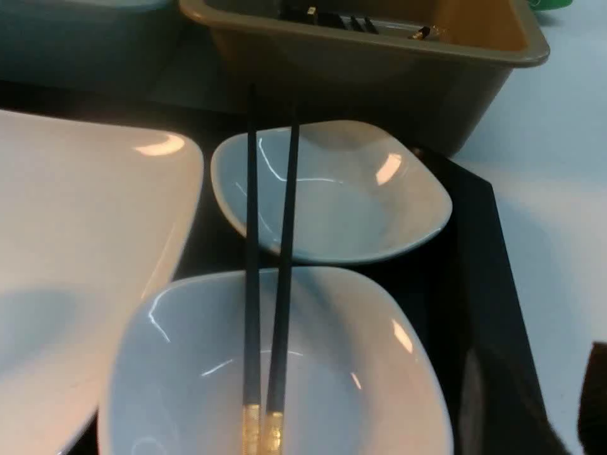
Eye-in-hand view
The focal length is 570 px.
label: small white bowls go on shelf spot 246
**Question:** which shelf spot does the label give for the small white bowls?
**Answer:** spot 246

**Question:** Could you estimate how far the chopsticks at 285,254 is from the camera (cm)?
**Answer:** 27.9

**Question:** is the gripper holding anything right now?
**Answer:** no, it doesn't seem to be holding anything.

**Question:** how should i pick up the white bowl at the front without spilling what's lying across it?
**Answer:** take the chopsticks off first

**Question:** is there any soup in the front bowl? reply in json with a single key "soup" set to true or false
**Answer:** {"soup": false}

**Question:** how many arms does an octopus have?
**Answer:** eight arms

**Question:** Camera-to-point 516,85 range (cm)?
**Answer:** 51.2

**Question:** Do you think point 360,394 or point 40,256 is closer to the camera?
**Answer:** point 360,394

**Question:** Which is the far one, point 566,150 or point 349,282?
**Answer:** point 566,150

